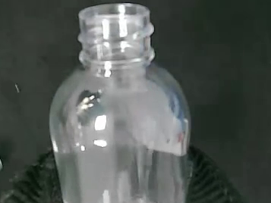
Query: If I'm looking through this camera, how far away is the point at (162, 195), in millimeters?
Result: 114 mm
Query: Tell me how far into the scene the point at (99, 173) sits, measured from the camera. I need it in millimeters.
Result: 111 mm
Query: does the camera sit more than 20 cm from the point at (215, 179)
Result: no
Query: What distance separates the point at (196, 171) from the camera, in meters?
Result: 0.11 m
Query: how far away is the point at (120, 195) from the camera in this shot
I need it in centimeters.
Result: 11 cm
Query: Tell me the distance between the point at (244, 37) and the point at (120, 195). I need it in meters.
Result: 0.13 m
